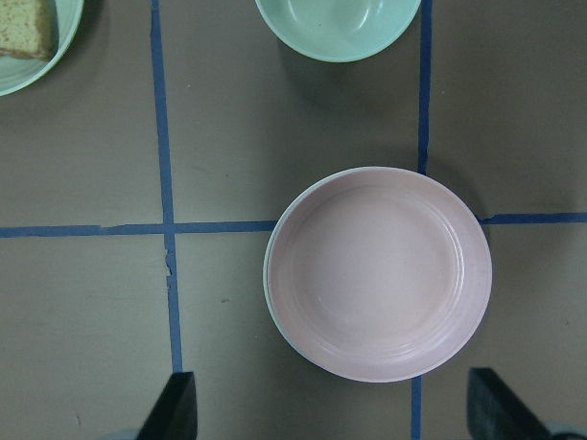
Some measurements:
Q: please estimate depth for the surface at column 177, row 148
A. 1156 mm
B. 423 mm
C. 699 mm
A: B.
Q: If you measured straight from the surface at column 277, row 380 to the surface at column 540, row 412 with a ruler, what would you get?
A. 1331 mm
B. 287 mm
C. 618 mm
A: B.
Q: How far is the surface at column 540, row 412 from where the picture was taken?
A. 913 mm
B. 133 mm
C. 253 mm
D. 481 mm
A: D.
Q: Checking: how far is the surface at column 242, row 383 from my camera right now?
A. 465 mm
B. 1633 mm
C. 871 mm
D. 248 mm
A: A.
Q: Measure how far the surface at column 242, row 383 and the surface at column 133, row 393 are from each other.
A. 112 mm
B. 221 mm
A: A.
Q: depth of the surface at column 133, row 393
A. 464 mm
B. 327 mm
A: A.
